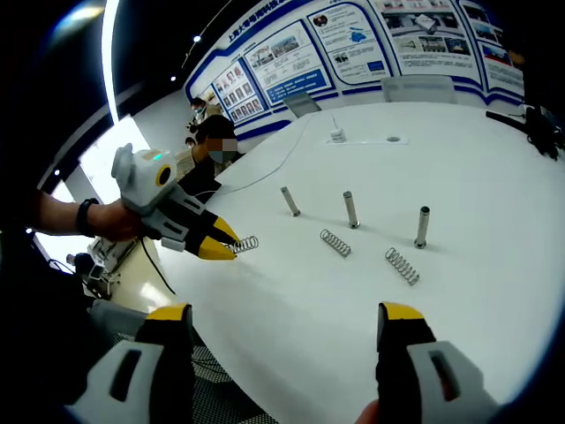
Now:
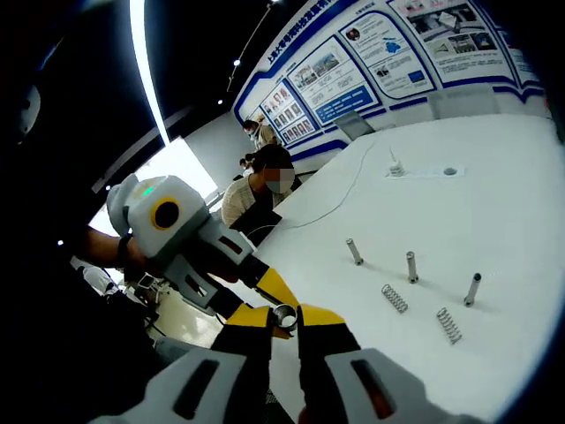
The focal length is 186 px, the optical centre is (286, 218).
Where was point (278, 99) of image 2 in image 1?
[231, 77]
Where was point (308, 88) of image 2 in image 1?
[263, 68]
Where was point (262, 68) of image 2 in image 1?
[221, 46]
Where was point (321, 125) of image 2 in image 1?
[270, 105]
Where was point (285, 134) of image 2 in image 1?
[233, 113]
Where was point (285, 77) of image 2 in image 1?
[242, 56]
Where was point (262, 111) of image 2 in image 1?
[213, 89]
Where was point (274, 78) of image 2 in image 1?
[231, 56]
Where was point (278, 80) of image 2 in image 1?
[234, 59]
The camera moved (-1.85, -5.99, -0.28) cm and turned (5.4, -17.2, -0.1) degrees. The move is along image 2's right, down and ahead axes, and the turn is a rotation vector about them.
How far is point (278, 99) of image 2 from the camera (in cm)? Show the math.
Match in image 1: (231, 77)
Lens distortion: too large to triangulate
Depth ≈ 289.6 cm
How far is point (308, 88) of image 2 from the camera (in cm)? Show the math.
Match in image 1: (263, 68)
Lens distortion: too large to triangulate
Depth ≈ 229.2 cm
